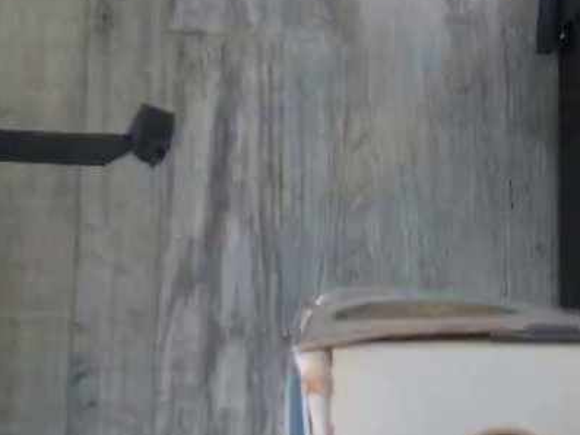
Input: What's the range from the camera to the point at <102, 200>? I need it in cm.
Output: 51 cm
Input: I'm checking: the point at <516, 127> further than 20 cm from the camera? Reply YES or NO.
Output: YES
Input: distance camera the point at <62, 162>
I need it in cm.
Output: 51 cm
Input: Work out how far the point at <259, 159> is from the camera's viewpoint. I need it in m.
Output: 0.52 m
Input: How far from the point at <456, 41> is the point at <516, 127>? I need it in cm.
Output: 6 cm
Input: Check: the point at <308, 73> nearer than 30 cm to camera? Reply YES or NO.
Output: NO
